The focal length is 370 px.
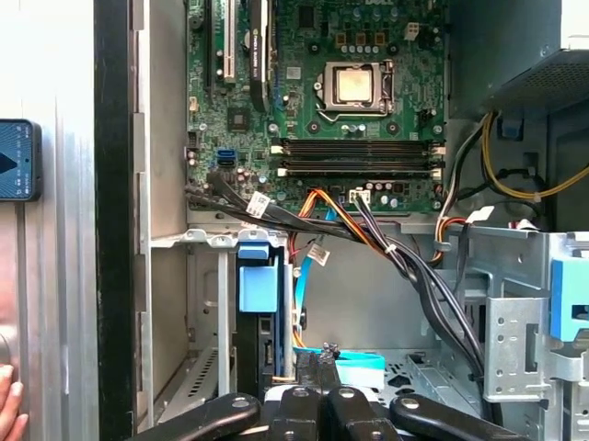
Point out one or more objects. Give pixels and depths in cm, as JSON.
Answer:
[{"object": "motherboard", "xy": [354, 86], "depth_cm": 34.0}]

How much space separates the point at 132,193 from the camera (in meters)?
0.19

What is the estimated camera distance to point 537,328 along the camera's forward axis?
205 mm

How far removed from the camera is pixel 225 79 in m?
0.33

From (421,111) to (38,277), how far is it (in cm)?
40.9

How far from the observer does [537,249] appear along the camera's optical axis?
0.22m

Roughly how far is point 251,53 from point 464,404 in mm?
315

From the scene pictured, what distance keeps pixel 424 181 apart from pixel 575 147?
0.431 feet

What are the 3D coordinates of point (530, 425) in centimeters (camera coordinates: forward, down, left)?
(22.1, 12.4, -14.5)

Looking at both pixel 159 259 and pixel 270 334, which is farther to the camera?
pixel 159 259

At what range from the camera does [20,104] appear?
355 millimetres

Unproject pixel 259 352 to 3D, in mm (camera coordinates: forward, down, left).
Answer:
(214, 75, 21)

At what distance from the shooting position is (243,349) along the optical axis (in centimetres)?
21.3

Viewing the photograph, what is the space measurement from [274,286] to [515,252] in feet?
0.52

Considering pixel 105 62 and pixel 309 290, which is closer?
pixel 105 62

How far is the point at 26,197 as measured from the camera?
13.61 inches

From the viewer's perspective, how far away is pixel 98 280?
0.19m

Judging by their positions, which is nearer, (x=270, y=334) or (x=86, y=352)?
(x=270, y=334)
